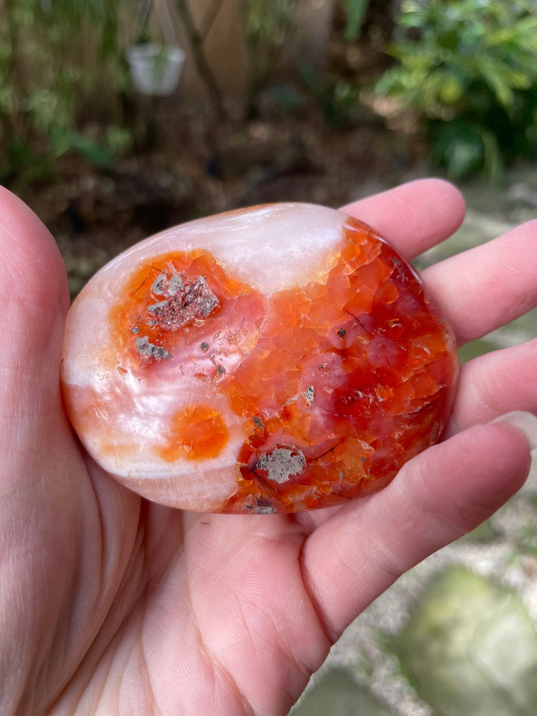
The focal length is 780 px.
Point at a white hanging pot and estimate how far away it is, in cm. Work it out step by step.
Pixel: (155, 68)
Opposite edges: (126, 56), (178, 78)
Size in pixels = √((178 − 126)² + (78 − 56)²) = 56 px
True size ≈ 18.0 cm
Distance = focal length × true size ÷ size in pixels = 780 × 18.0 ÷ 56 = 250.7 cm
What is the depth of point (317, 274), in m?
1.211
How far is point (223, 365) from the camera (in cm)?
119.0
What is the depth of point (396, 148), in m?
2.905
